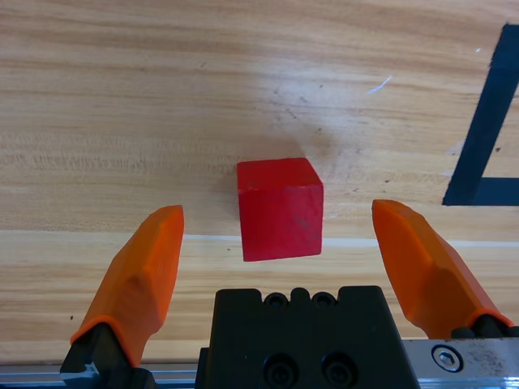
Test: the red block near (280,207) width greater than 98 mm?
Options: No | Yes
No
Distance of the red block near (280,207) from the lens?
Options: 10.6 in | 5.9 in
5.9 in
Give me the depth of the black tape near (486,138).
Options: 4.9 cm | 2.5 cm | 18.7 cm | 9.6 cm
18.7 cm
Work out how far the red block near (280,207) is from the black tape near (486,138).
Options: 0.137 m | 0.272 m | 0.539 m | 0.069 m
0.137 m
